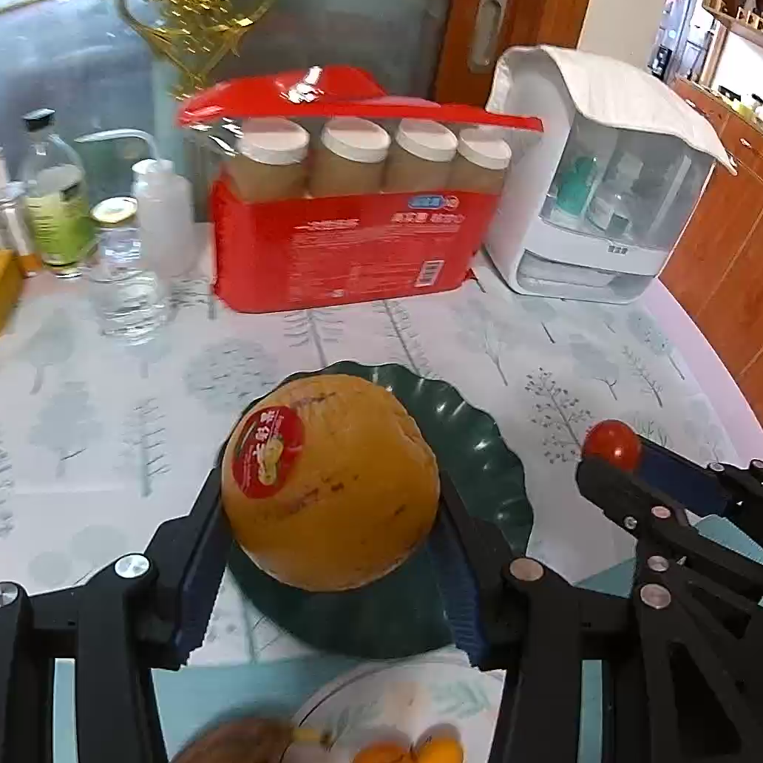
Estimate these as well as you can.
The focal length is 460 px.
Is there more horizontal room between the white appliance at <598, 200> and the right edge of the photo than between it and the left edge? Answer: No
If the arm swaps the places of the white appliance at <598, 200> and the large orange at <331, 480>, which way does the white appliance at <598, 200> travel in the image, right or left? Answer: Left
